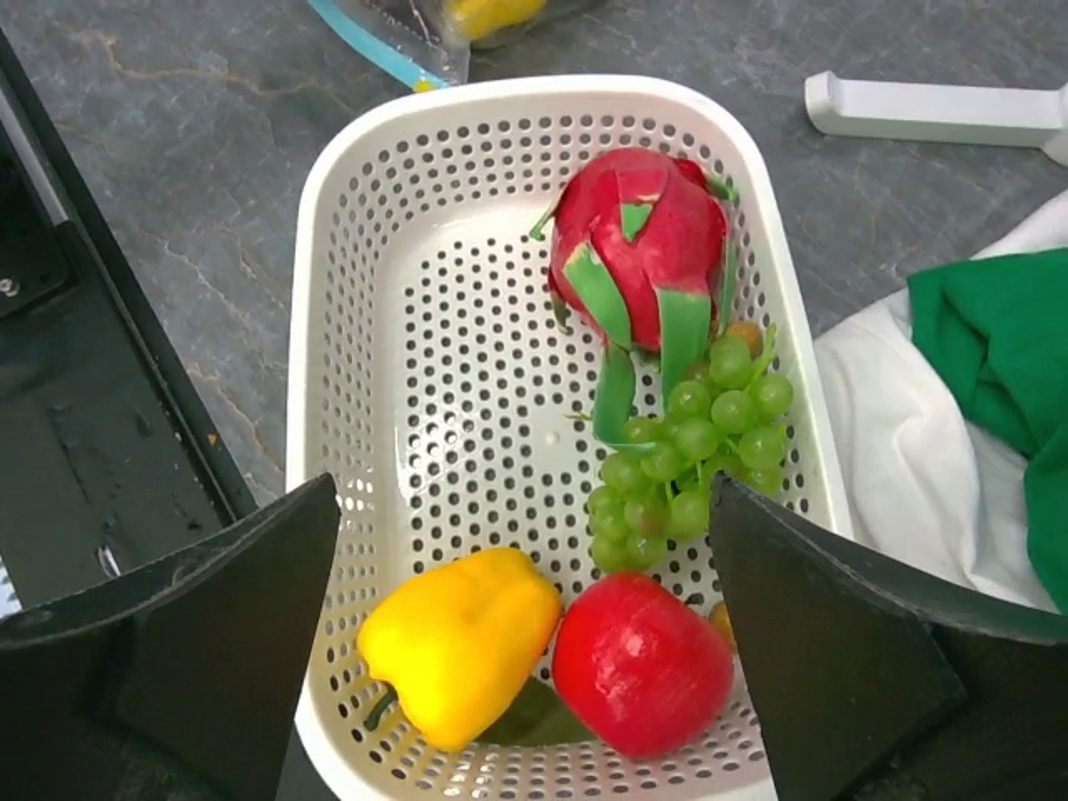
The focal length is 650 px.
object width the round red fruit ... 7.5 cm
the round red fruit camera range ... 27.4 cm
